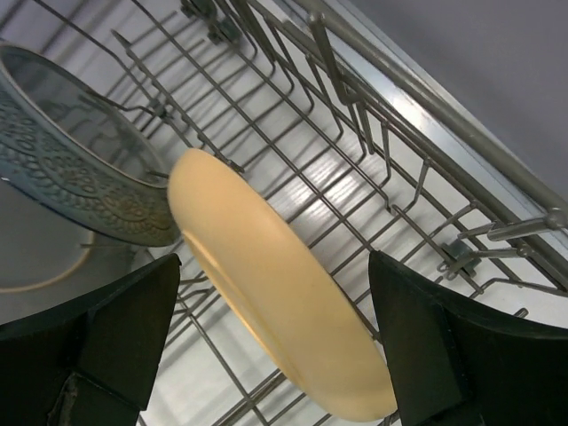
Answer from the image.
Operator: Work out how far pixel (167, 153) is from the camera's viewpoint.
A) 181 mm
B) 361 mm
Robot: B) 361 mm
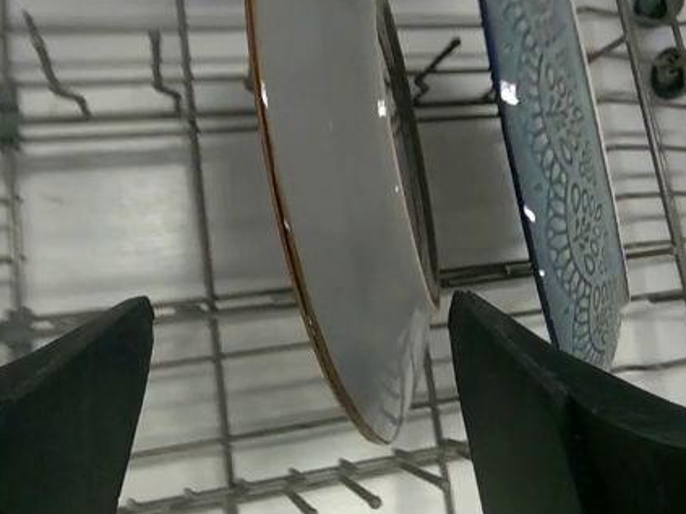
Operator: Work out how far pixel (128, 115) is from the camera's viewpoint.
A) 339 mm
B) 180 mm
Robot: A) 339 mm
